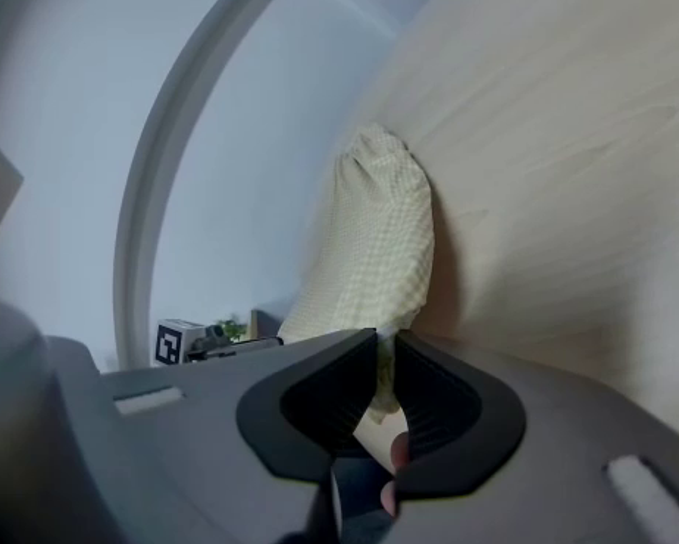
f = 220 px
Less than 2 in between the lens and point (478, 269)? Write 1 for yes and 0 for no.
0
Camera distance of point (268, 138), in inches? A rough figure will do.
around 37 in
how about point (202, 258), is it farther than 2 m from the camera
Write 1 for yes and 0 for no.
0
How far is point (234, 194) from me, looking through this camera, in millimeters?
around 1012 mm
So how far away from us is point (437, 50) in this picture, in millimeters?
around 219 mm
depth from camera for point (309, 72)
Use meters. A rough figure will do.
around 0.81 m
